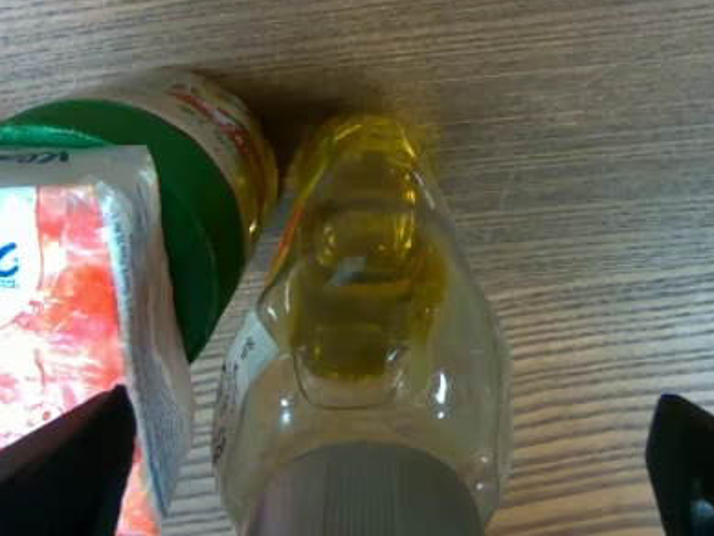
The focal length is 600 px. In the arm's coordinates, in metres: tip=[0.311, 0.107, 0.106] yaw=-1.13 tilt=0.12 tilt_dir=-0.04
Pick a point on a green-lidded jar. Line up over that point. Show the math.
Green-lidded jar: at (162, 111)
Spot straight below the gripper: (388, 418)
Gap right in the image ~ -0.050 m
Gap up in the image ~ 0.039 m
Image right, in the arm's axes = (cos(yaw), sin(yaw)) = (cos(-1.13), sin(-1.13)) = (0.427, -0.904)
Image up, in the arm's axes = (-sin(yaw), cos(yaw)) = (0.904, 0.427)
Move = gap right * image right + gap up * image up = -0.050 * (0.427, -0.904) + 0.039 * (0.904, 0.427) = (0.014, 0.062) m
Target = tip + move = (0.311, 0.107) + (0.014, 0.062) = (0.325, 0.169) m
Distance to move = sqrt(0.014**2 + 0.062**2) = 0.064 m
Lined up before moving (within 0.02 m)? 0.064 >= 0.02, so no
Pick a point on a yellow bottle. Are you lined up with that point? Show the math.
Yellow bottle: at (333, 382)
Spot straight below the gripper: (388, 418)
Gap right in the image ~ -0.009 m
Gap up in the image ~ 0.004 m
Image right, in the arm's axes = (cos(yaw), sin(yaw)) = (cos(-1.13), sin(-1.13)) = (0.427, -0.904)
Image up, in the arm's axes = (-sin(yaw), cos(yaw)) = (0.904, 0.427)
Move = gap right * image right + gap up * image up = -0.009 * (0.427, -0.904) + 0.004 * (0.904, 0.427) = (0.000, 0.010) m
Target = tip + move = (0.311, 0.107) + (0.000, 0.010) = (0.311, 0.117) m
Distance to move = sqrt(0.000**2 + 0.010**2) = 0.010 m
Lined up (within 0.02 m)? 0.010 < 0.02, so yes
